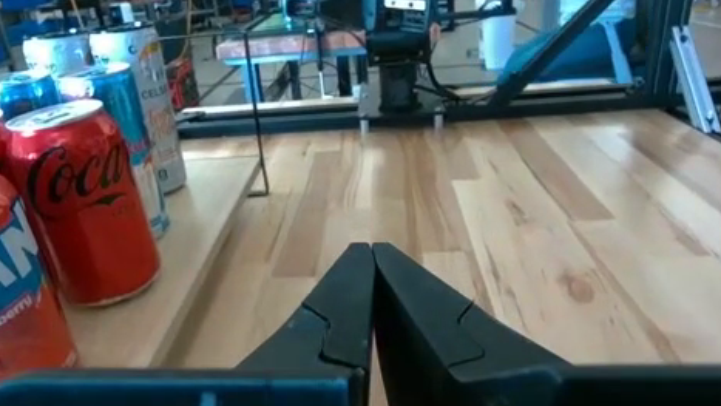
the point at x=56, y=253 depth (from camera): 29 cm
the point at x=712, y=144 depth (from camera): 61 cm
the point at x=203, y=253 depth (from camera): 37 cm
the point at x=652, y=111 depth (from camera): 73 cm
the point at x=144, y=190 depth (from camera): 37 cm
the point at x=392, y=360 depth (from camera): 9 cm
